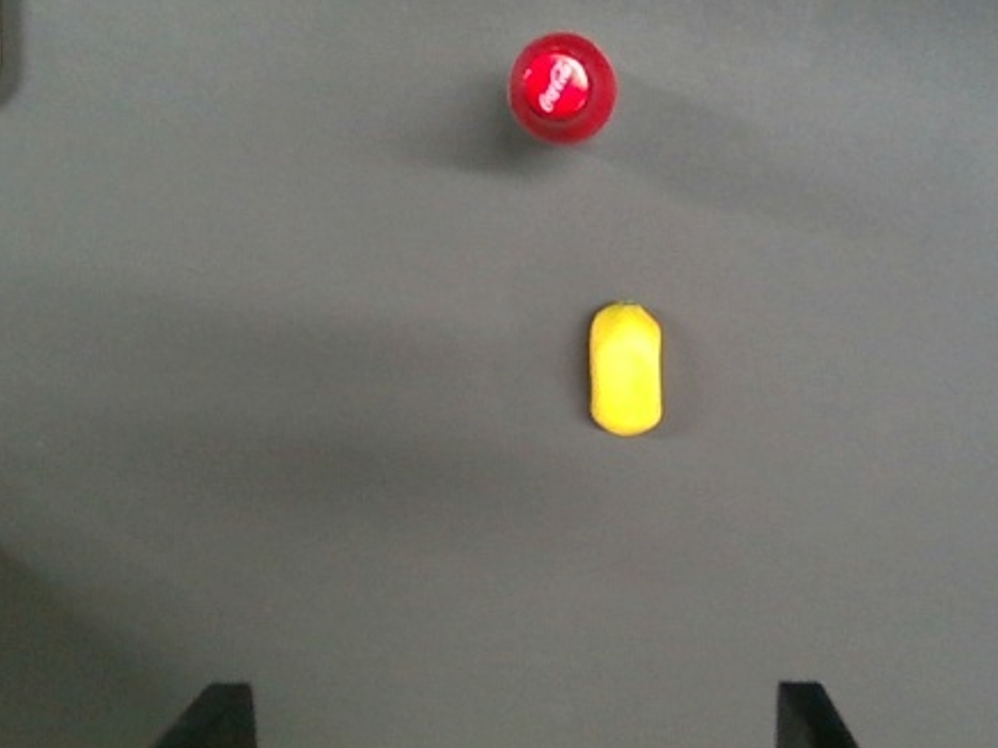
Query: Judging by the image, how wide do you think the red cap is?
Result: 4.5 centimeters
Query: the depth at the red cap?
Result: 34.8 centimeters
